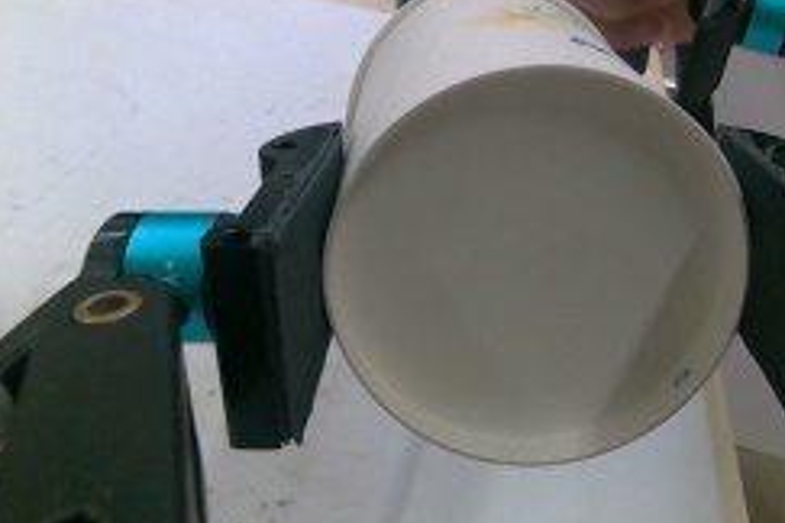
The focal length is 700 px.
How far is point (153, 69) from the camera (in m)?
0.43
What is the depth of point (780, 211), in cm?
8.3
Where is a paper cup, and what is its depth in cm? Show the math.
Location: (537, 227)
Edge pixels: (344, 194), (743, 260)
Size in pixels = √((743 - 344)² + (260 - 194)²) = 404 px
Actual size ≈ 4.7 cm
Distance = focal length · actual size / size in pixels = 700 · 4.7 / 404 = 8.1 cm
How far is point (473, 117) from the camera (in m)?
0.08
